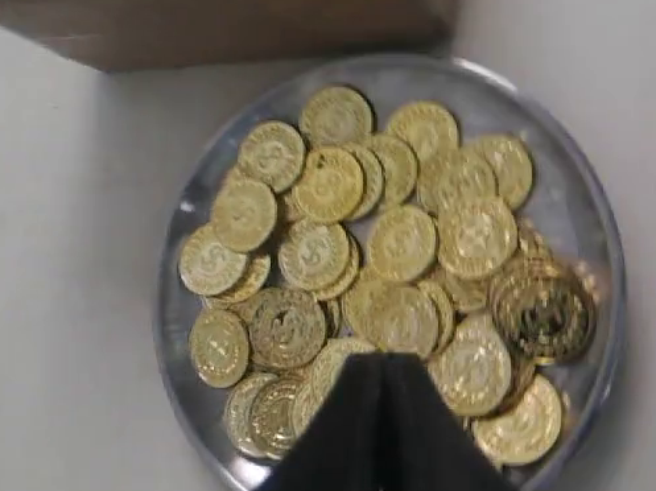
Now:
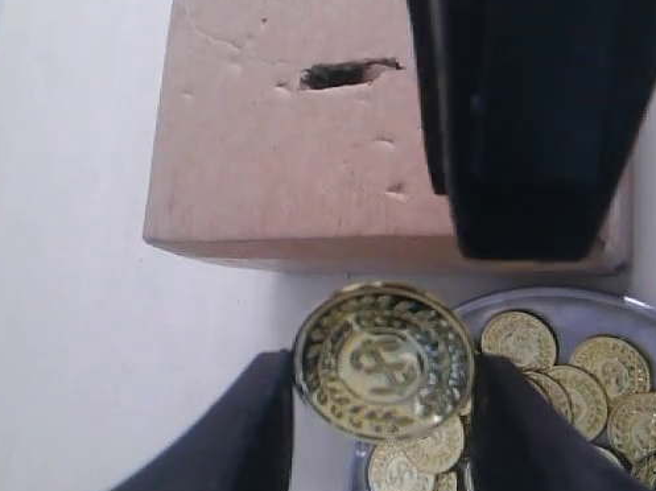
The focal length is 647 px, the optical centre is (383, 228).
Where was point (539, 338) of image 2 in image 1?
[356, 111]
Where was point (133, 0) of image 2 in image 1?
out of view
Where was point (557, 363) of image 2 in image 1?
[372, 133]
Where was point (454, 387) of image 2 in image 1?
moved
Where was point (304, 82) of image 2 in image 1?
out of view
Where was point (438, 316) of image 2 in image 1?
moved
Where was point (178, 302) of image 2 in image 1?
out of view
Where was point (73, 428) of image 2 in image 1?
out of view
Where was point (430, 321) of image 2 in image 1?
moved
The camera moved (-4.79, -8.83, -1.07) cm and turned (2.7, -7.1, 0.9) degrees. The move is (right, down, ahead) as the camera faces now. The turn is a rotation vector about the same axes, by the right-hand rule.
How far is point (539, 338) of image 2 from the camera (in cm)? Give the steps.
In image 1: (356, 111)
Lens distortion: small
Without the rotation = (356, 111) rotated by (-2.7, 7.1, -0.9) degrees = (435, 142)
Shift in y = 142 - 338 = -196 px
Pixels from centre = 142 - 228 = -86 px
Depth = (focal length * move down - pixels from centre * move ahead) / shift = (647 * (-8.83) - (-86) * (-1.07)) / (-196) = (-5713.01 - 92.02) / (-196) = -5805.03 / (-196) = 29.6 cm
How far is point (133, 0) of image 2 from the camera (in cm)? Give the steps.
In image 1: out of view, so can't triangulate
Depth: about 49.6 cm
